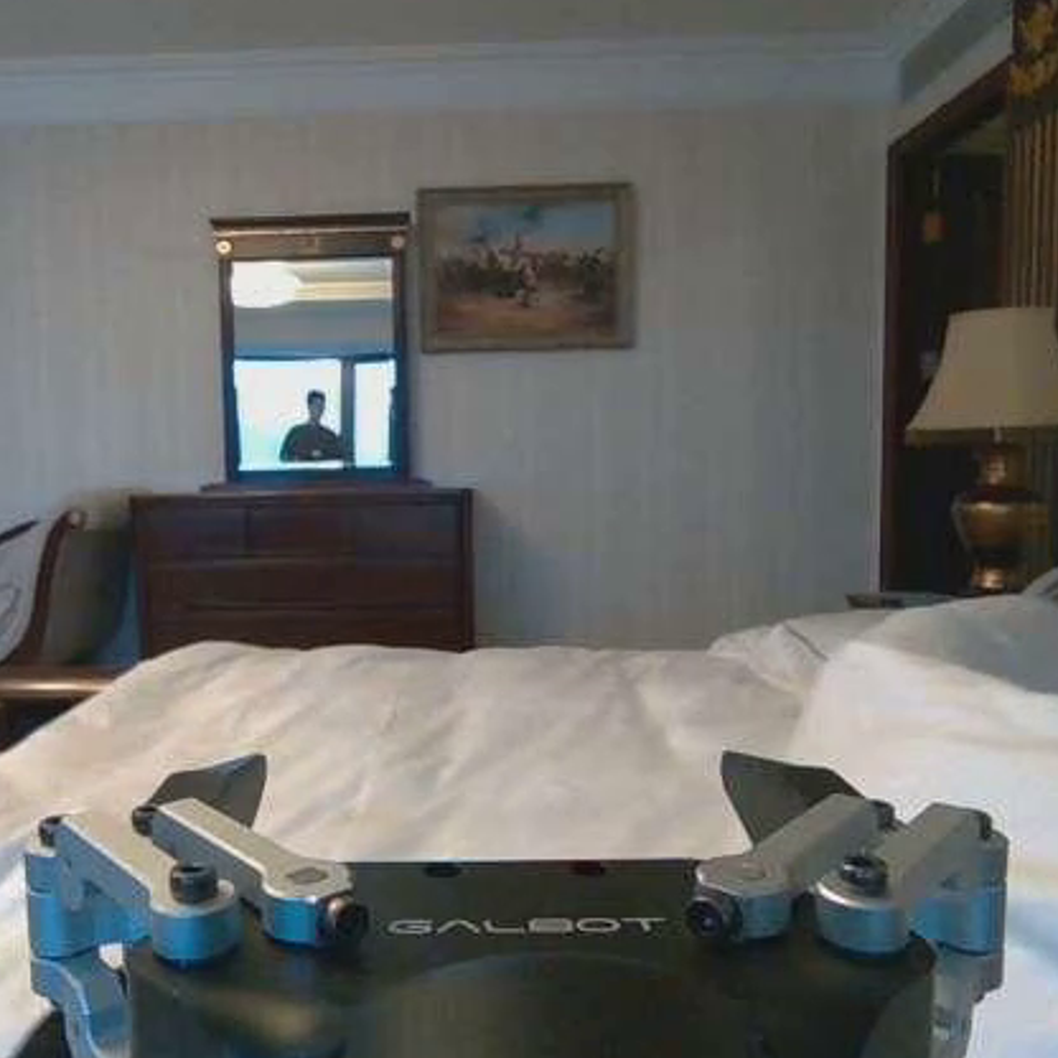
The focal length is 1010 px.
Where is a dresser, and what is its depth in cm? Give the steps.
Pixel: (270, 568)
Endpoints: (136, 573), (472, 567)
Size in the image = √((472 − 136)² + (573 − 567)²) = 336 px
Physical size ≈ 113.0 cm
Depth = focal length × physical size / size in the image = 1010 × 113.0 / 336 = 339.7 cm
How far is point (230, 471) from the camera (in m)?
3.777
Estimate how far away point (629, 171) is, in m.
3.700
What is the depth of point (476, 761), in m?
1.188
